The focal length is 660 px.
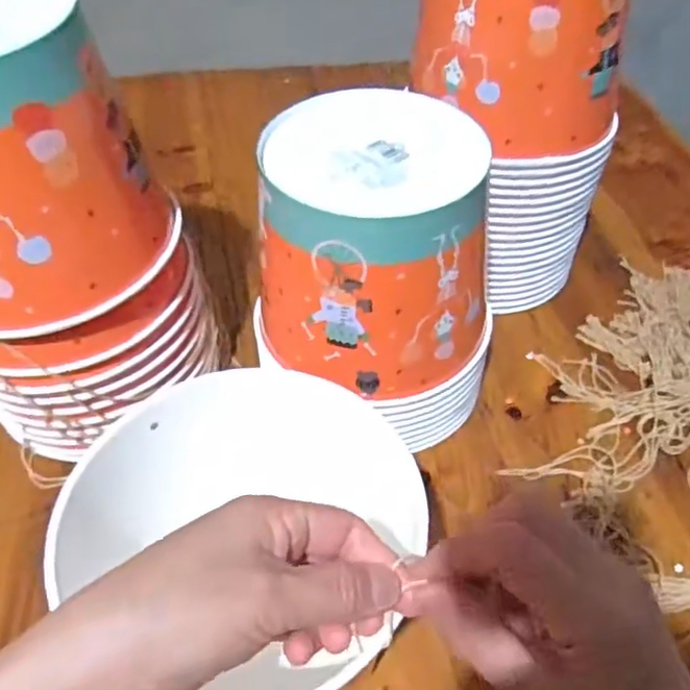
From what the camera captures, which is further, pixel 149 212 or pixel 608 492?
pixel 608 492

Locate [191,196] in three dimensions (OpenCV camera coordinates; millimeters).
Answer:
(-149, -145, 660)

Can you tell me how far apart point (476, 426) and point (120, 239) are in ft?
0.892

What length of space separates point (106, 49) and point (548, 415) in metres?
0.671

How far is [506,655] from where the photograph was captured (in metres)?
0.231

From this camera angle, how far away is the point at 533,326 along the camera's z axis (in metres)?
0.550

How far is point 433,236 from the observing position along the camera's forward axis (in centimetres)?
34.7

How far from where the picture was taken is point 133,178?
1.239 ft

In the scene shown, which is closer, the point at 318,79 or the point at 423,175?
the point at 423,175

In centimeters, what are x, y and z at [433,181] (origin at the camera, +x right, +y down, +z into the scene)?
(4.9, -8.9, 36.0)

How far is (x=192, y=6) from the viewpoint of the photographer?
31.49 inches

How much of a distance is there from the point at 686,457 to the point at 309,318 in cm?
29.0

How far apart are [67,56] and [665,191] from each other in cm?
58.4

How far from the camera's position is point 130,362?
424 mm

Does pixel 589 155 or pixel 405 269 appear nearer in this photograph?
pixel 405 269

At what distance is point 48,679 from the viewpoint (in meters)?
0.195

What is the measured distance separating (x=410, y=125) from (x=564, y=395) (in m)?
0.236

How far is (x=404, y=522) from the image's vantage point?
29.1cm

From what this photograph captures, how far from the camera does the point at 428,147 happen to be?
1.274 feet

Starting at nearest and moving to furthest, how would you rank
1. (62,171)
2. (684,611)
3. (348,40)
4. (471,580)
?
(471,580) → (62,171) → (684,611) → (348,40)

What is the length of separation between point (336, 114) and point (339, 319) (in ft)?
0.430

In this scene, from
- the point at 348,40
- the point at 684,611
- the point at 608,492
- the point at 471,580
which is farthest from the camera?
the point at 348,40

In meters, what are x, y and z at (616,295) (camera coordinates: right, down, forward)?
(0.239, -0.043, 0.565)
